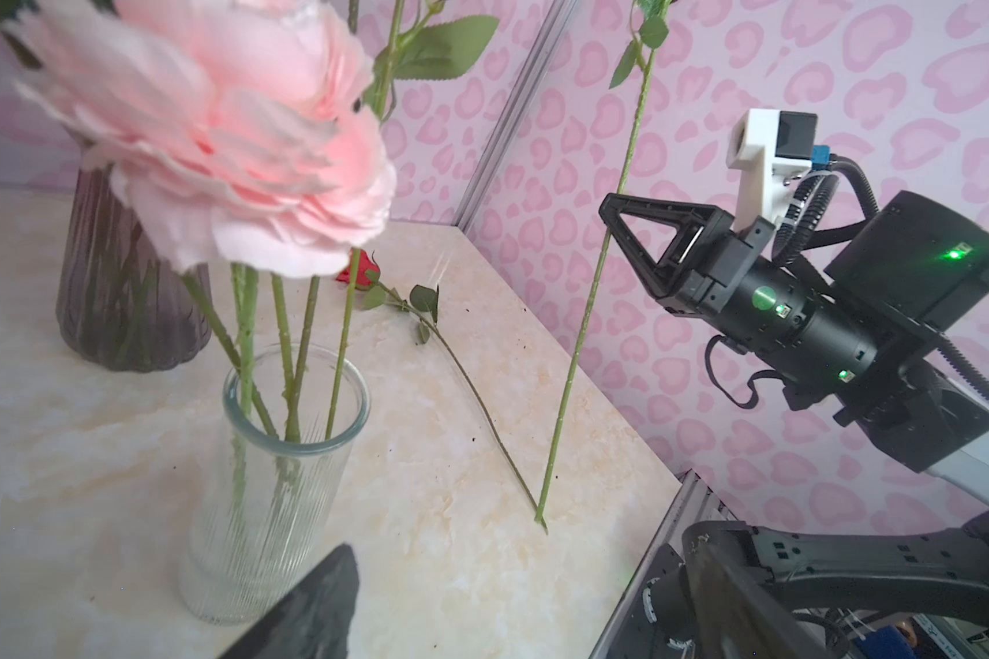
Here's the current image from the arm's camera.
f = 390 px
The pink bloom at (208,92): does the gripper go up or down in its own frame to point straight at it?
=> up
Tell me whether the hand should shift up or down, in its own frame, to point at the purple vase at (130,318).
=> down
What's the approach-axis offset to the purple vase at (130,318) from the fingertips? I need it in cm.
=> 23.7 cm
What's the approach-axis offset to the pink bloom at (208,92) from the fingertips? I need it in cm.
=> 2.8 cm
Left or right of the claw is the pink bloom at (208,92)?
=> left
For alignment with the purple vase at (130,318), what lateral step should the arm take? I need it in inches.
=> left by 12.5 in
